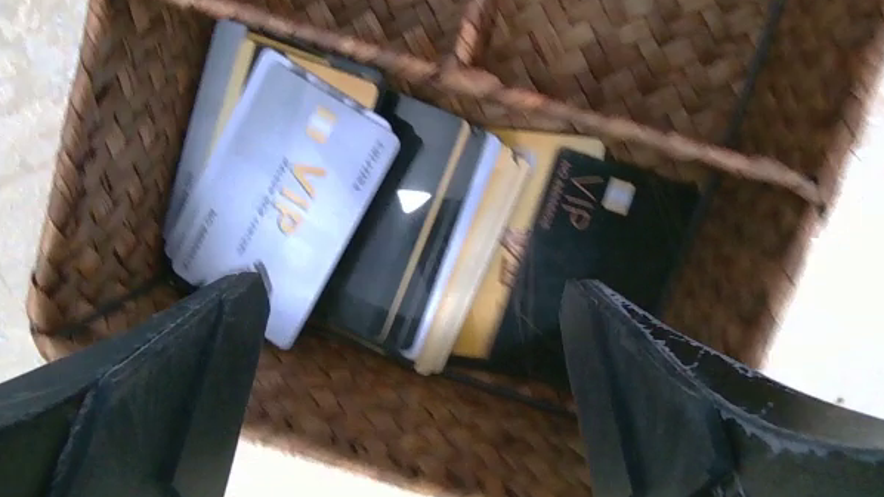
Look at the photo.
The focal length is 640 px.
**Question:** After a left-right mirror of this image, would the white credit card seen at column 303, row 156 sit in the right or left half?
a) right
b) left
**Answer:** a

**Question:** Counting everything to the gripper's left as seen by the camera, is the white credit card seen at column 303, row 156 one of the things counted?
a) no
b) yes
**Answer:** b

